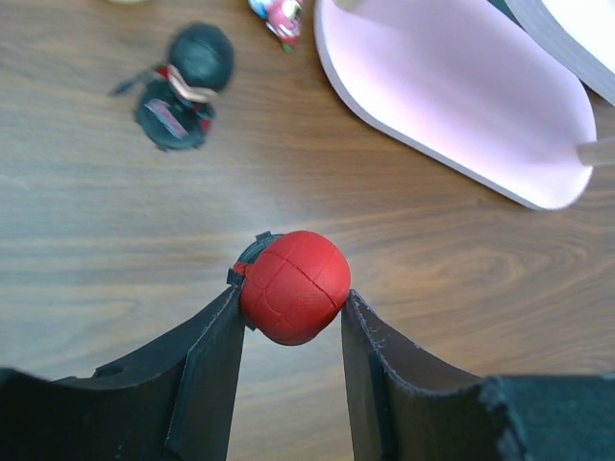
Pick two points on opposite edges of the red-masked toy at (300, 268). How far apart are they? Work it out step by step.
Actual size ≈ 3.8 cm
Edge pixels: (257, 327), (324, 237)
Apparent size = √((324 - 257)² + (327 - 237)²) = 112 px
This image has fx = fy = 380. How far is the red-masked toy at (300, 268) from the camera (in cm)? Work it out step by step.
Distance from the camera = focal length · actual size / apparent size = 380 · 3.8 / 112 = 12.9 cm
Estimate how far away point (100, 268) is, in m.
0.267
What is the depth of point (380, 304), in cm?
36.8
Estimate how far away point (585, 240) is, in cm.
51.0
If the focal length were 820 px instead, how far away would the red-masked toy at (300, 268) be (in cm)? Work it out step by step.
Distance from the camera = focal length · actual size / apparent size = 820 · 3.8 / 112 = 27.8 cm
